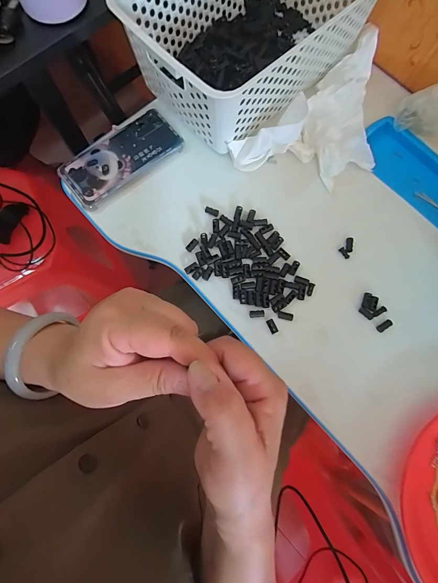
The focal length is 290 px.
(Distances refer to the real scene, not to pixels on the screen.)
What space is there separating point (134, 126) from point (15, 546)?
0.455m

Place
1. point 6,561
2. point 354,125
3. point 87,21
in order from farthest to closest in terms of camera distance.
point 354,125, point 87,21, point 6,561

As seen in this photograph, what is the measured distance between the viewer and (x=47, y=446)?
8.17 inches

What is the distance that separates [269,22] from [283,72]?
0.712 feet

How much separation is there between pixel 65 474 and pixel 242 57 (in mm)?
525

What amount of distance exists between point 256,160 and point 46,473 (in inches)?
15.94

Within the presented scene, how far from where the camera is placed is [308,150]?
0.411 meters

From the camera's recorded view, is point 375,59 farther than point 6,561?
Yes

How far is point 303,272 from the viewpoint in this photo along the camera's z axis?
37.7 centimetres

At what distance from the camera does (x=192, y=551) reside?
230 mm

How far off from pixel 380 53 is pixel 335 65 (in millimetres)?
87

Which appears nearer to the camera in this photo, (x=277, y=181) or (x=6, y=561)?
(x=6, y=561)

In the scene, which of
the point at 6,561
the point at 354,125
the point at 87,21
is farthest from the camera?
the point at 354,125

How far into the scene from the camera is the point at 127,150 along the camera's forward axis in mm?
406

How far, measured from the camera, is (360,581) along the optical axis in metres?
0.485

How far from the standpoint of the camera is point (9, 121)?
66.0 centimetres

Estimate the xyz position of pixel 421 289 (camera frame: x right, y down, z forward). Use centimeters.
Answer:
(26.4, -0.2, 38.0)

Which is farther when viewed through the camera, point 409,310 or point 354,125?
point 354,125

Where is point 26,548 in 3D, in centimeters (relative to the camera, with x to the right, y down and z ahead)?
(-10.8, 14.4, 16.3)

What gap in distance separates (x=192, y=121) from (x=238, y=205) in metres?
0.130

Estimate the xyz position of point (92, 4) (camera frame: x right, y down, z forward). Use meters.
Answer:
(-0.150, -0.341, 0.346)

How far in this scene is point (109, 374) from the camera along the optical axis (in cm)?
17.1

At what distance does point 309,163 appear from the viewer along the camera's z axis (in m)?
0.419
